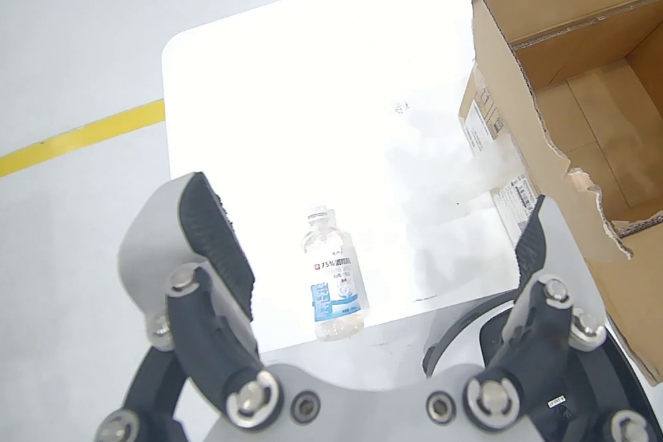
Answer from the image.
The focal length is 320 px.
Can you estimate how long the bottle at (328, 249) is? Approx. 177 millimeters
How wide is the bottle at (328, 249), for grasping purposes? Approx. 68 millimeters
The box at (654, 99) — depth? Approx. 464 millimeters
